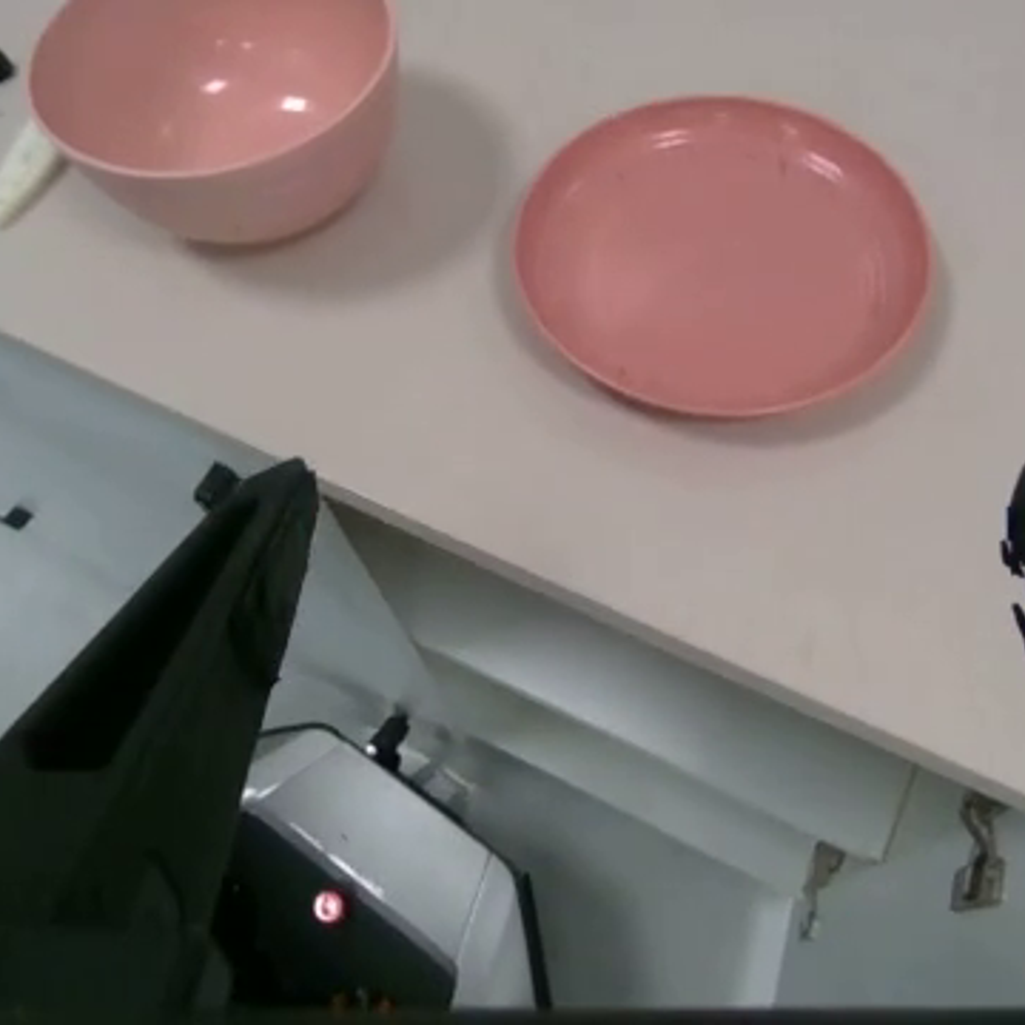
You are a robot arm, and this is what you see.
The real-world width of the pink plate at (724, 254) is close to 16.4 centimeters.
Along the camera's viewing axis, the pink bowl at (214, 106) is 41.9 centimeters out.
From the look of it, the pink plate at (724, 254) is 39.2 centimeters from the camera.
